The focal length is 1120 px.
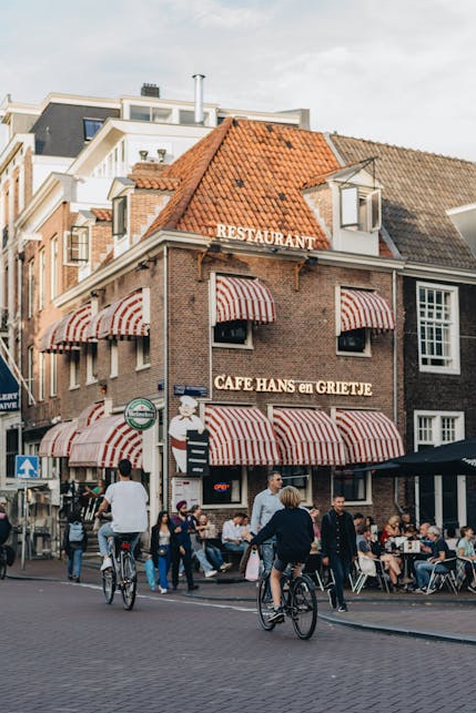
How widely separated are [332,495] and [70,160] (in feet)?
70.5

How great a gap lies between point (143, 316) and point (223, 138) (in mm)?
5974

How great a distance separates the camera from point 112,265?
31.1m

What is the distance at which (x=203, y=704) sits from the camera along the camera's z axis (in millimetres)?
8585

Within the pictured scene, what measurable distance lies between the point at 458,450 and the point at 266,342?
8.76m

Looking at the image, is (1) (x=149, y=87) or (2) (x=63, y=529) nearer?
(2) (x=63, y=529)

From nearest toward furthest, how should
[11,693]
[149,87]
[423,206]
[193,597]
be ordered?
[11,693] < [193,597] < [423,206] < [149,87]

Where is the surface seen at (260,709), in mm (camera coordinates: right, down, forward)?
(167, 2655, 8389)

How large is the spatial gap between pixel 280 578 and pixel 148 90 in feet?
126

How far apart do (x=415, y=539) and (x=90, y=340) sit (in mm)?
14809

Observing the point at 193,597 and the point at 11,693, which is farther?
the point at 193,597

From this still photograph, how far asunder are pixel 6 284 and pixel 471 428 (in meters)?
24.7

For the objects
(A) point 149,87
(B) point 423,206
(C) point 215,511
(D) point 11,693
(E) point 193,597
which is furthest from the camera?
(A) point 149,87

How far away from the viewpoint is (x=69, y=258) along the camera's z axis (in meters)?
37.0

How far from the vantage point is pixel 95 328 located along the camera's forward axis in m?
30.7

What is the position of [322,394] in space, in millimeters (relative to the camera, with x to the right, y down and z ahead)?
(2233, 999, 29567)

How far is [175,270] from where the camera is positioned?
27471 mm

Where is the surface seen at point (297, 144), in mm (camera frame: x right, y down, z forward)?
(1760, -6225, 32849)

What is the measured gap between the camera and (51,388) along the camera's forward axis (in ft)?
129

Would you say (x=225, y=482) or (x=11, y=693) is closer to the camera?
(x=11, y=693)

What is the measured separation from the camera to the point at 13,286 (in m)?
47.3

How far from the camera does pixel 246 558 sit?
13.2 meters

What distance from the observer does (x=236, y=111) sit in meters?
49.1
